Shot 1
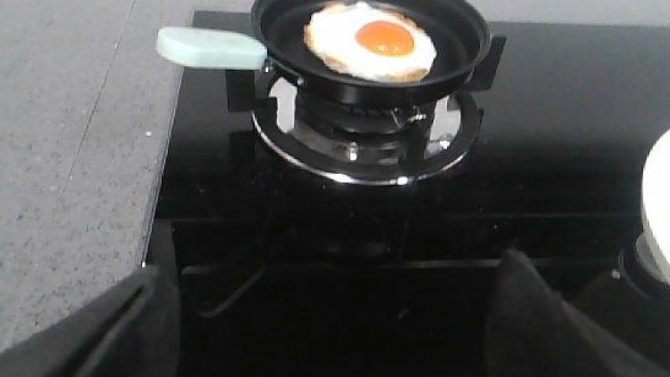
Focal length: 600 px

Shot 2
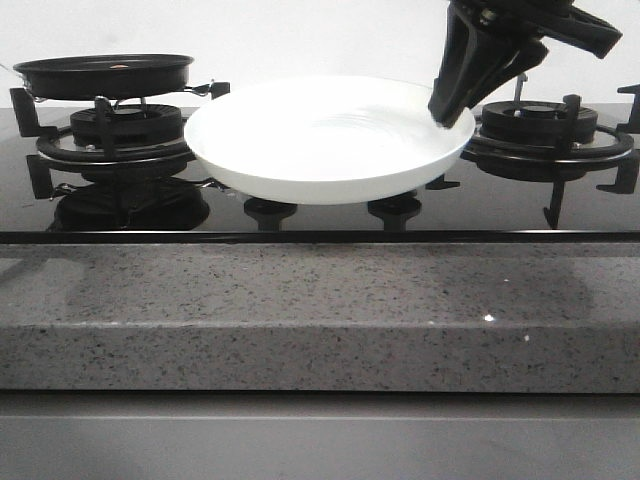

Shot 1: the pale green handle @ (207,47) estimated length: 6 centimeters.
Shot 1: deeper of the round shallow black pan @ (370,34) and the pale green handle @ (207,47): The round shallow black pan.
